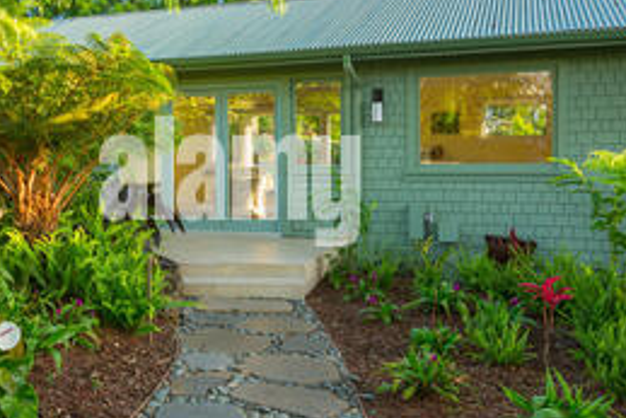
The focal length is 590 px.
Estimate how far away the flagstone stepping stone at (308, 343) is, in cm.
392.8
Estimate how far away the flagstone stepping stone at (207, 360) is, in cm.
351.4
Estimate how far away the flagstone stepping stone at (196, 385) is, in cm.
318.0
